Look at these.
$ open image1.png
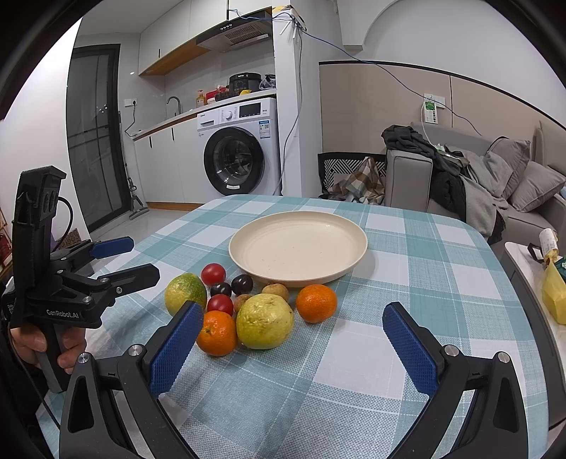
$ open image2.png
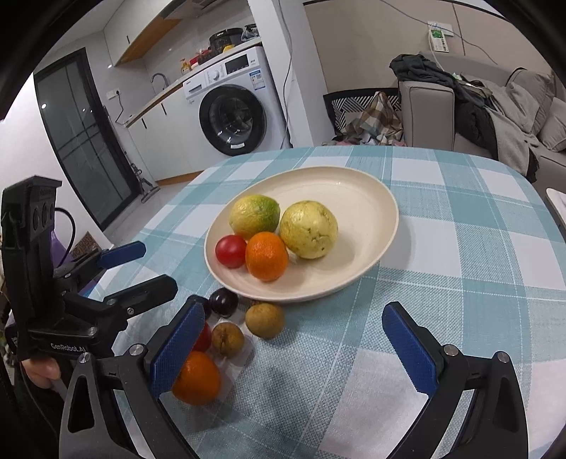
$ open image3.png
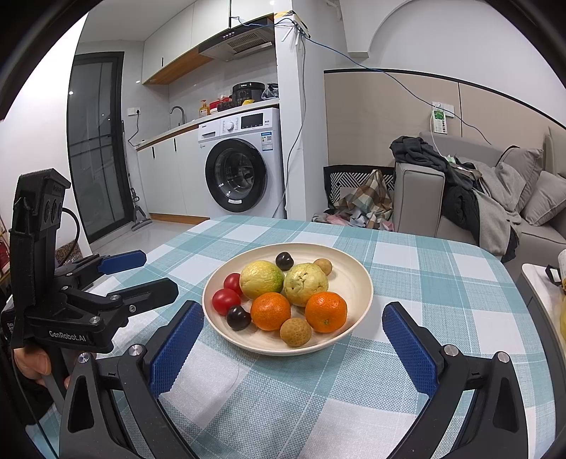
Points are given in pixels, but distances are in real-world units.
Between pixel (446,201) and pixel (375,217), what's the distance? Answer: ~59 cm
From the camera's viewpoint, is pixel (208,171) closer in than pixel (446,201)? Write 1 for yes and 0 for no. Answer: 0
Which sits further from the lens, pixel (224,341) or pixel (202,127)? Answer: Pixel (202,127) is more distant.
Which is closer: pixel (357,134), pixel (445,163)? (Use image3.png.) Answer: Pixel (445,163) is closer to the camera.
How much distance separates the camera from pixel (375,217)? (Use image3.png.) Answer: That's 129 cm.
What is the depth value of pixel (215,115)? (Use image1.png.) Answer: 118 cm or so.
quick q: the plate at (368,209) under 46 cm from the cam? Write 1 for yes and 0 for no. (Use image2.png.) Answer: 1
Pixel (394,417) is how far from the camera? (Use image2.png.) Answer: 9 cm, roughly.
